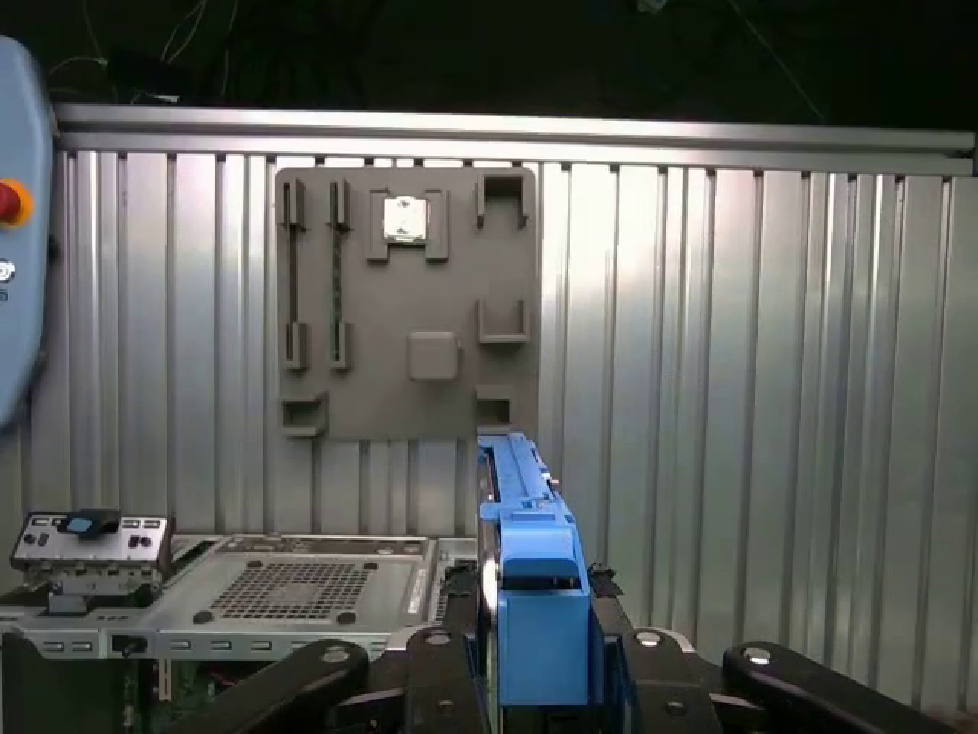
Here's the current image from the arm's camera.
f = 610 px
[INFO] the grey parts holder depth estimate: 480 mm
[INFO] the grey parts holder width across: 204 mm
